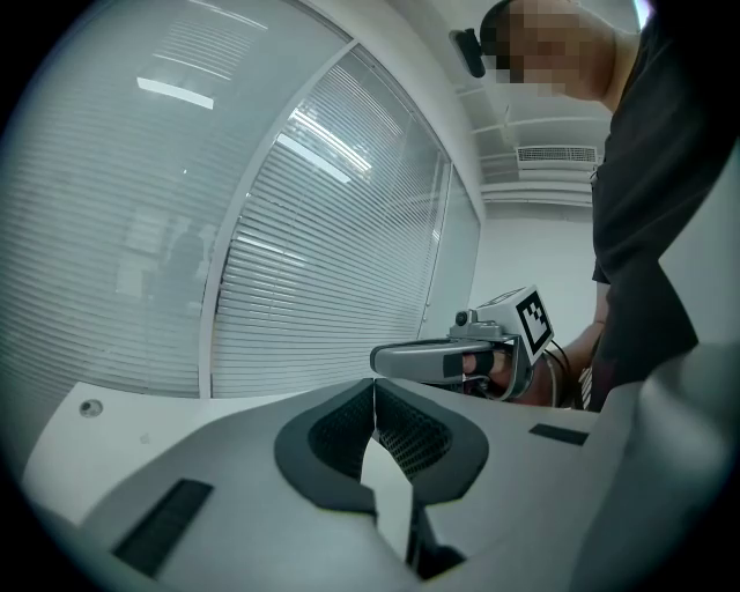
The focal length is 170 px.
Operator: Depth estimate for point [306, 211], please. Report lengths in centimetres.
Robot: Around 50.2 centimetres
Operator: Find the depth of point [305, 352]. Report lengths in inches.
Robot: Around 22.9 inches
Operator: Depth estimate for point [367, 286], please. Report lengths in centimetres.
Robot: Around 73.4 centimetres
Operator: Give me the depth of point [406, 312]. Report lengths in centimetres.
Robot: Around 97.3 centimetres
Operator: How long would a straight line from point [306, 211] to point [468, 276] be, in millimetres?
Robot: Around 1736 millimetres
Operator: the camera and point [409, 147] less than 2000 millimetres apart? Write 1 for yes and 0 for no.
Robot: 1
